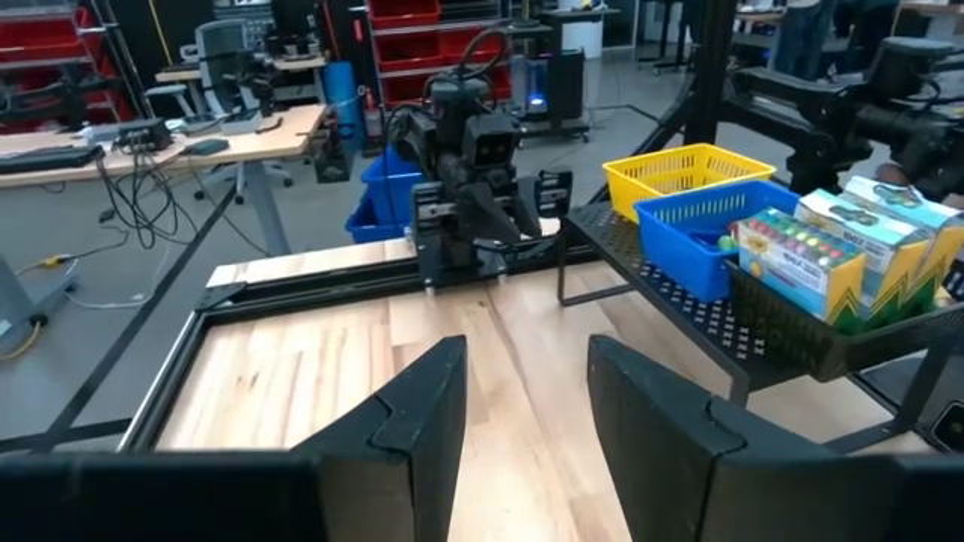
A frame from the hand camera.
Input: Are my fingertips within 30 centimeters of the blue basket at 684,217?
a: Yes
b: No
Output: b: No
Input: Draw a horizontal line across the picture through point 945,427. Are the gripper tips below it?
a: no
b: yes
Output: a: no
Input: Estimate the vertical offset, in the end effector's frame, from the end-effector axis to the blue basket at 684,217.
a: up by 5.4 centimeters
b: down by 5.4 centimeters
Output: b: down by 5.4 centimeters
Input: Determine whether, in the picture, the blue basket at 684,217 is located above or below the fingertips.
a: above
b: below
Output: a: above
